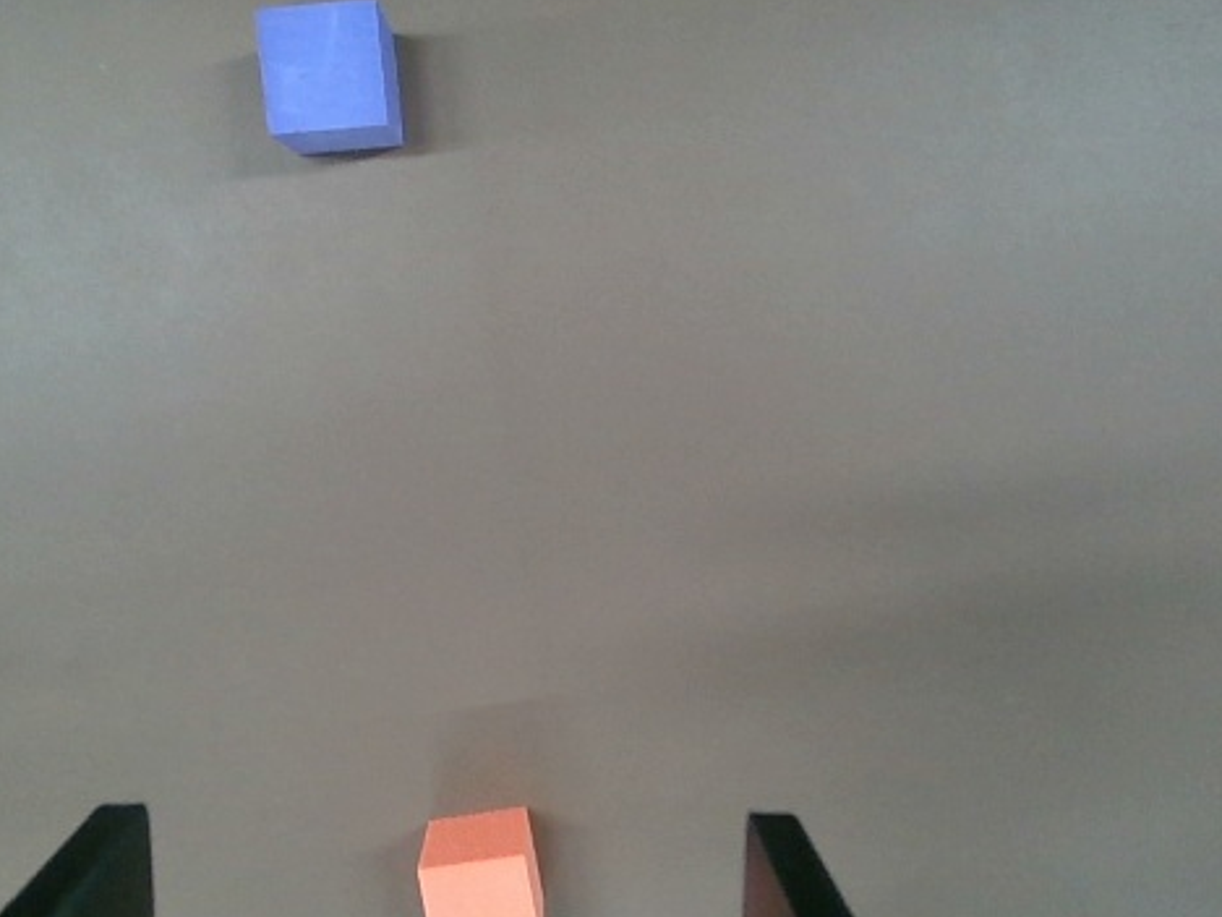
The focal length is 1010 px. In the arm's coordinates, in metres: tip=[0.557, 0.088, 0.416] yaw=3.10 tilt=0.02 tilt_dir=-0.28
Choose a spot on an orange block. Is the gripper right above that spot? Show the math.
Orange block: at (479, 871)
Spot straight below the gripper: (512, 487)
Offset right in the picture ≈ -0.019 m
Offset up in the picture ≈ -0.206 m
Picture right, in the arm's axes = (cos(yaw), sin(yaw)) = (cos(3.10), sin(3.10)) = (-0.999, 0.042)
Picture up, in the arm's axes = (-sin(yaw), cos(yaw)) = (-0.042, -0.999)
Move = offset right * picture right + offset up * picture up = -0.019 * (-0.999, 0.042) + (-0.206) * (-0.042, -0.999) = (0.028, 0.205) m
Target = tip + move = (0.557, 0.088) + (0.028, 0.205) = (0.585, 0.293) m
Distance to move = sqrt(0.028^2 + 0.205^2) = 0.207 m
Lined up (within 0.02 m)? 0.207 >= 0.02, so no
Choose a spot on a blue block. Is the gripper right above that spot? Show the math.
Blue block: at (327, 53)
Spot straight below the gripper: (512, 487)
Offset right in the picture ≈ -0.086 m
Offset up in the picture ≈ 0.223 m
Picture right, in the arm's axes = (cos(yaw), sin(yaw)) = (cos(3.10), sin(3.10)) = (-0.999, 0.042)
Picture up, in the arm's axes = (-sin(yaw), cos(yaw)) = (-0.042, -0.999)
Move = offset right * picture right + offset up * picture up = -0.086 * (-0.999, 0.042) + 0.223 * (-0.042, -0.999) = (0.077, -0.226) m
Target = tip + move = (0.557, 0.088) + (0.077, -0.226) = (0.634, -0.138) m
Distance to move = sqrt(0.077^2 + (-0.226)^2) = 0.239 m
Lined up (within 0.02 m)? 0.239 >= 0.02, so no
